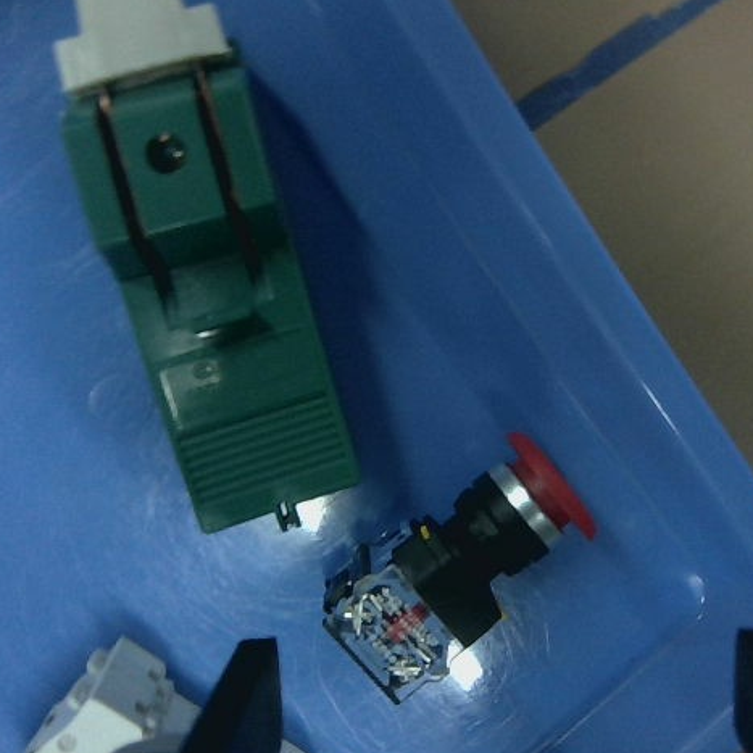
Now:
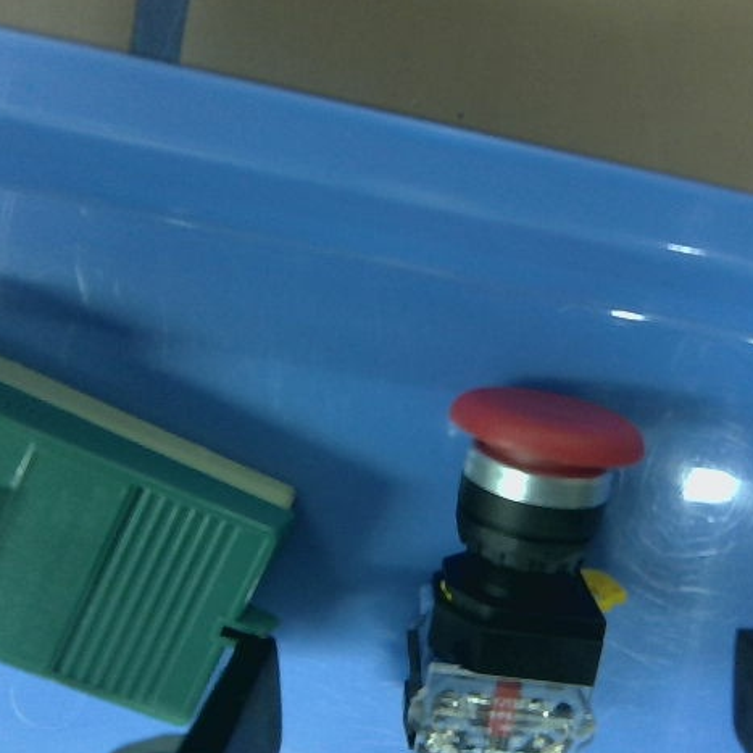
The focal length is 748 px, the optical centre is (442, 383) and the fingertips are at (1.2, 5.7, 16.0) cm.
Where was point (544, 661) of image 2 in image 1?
[452, 613]
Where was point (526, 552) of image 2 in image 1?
[493, 543]
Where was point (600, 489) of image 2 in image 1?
[554, 540]
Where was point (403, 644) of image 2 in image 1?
[353, 549]
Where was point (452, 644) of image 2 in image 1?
[411, 562]
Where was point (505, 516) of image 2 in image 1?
[502, 513]
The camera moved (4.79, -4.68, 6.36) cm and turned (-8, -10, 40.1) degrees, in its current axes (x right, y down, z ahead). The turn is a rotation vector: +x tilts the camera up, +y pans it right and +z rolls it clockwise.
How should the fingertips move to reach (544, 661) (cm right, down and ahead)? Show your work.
Same point in image 1: (452, 613)
Lens distortion: small
Without the rotation = (452, 613) rotated by (8, 10, -40.1) degrees = (685, 412)
Disparity in y = 412 - 661 = -249 px
Pixels from centre = 412 - 383 = 29 px
Depth = (focal length * move down - pixels from centre * move ahead) / disparity = (748 * (-4.68) - 29 * 6.36) / (-249) = (-3500.64 - 184.44) / (-249) = -3685.08 / (-249) = 14.8 cm
Right of the camera = (x - centre x) * depth / focal length = (544 - 442) * 14.8 / 748 = 2.0 cm
Down from the camera = (y - centre y) * depth / focal length = (661 - 383) * 14.8 / 748 = 5.5 cm
From the fingertips = (right, down, depth) - fingertips = (2.0, 5.5, 14.8) - (1.2, 5.7, 16.0) = (0.8, -0.2, -1.2) cm
If I closed now, would that point be between the fingertips? yes
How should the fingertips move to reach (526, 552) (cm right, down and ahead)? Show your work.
Same point in image 1: (493, 543)
Lens distortion: small
Without the rotation = (493, 543) rotated by (8, 10, -40.1) degrees = (674, 332)
Disparity in y = 332 - 552 = -220 px
Pixels from centre = 332 - 383 = -51 px
Depth = (focal length * move down - pixels from centre * move ahead) / disparity = (748 * (-4.68) - (-51) * 6.36) / (-220) = (-3500.64 - (-324.36)) / (-220) = -3176.28 / (-220) = 14.4 cm
Right of the camera = (x - centre x) * depth / focal length = (526 - 442) * 14.4 / 748 = 1.6 cm
Down from the camera = (y - centre y) * depth / focal length = (552 - 383) * 14.4 / 748 = 3.3 cm
From the fingertips = (right, down, depth) - fingertips = (1.6, 3.3, 14.4) - (1.2, 5.7, 16.0) = (0.4, -2.4, -1.6) cm
If I closed now, would that point be between the fingertips? no
